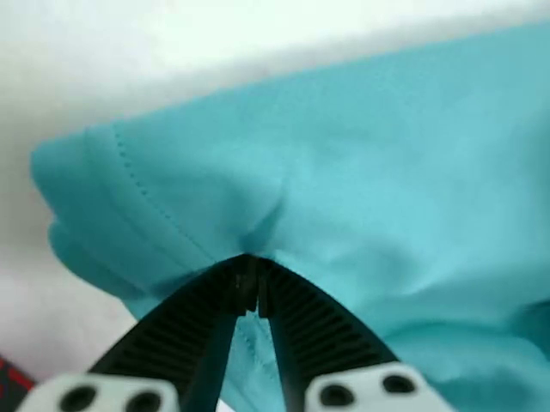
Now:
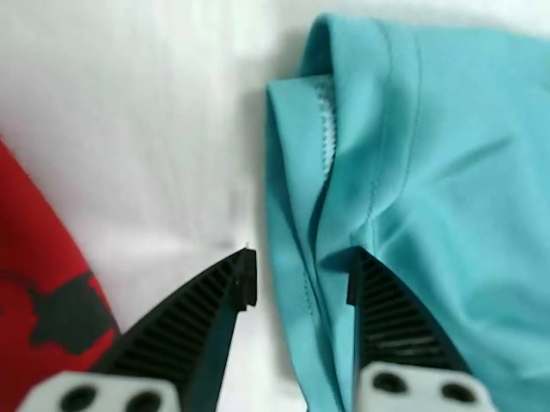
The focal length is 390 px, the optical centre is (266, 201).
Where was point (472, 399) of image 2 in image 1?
on the gripper
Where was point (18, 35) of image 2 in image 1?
out of view
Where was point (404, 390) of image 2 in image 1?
on the gripper
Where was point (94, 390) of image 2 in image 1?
on the gripper
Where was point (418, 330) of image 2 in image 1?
on the gripper
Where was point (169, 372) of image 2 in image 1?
on the gripper
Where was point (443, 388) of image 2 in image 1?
on the gripper
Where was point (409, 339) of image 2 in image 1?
on the gripper
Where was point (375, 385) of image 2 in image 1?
on the gripper
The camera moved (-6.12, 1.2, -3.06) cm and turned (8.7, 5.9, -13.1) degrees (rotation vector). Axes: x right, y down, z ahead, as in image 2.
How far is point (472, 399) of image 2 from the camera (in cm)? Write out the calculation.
Match in image 1: it moves with the camera, so can't triangulate
Depth by eye ≈ 6.9 cm
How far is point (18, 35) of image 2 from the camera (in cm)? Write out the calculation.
Match in image 1: out of view, so can't triangulate
Depth by eye ≈ 9.9 cm
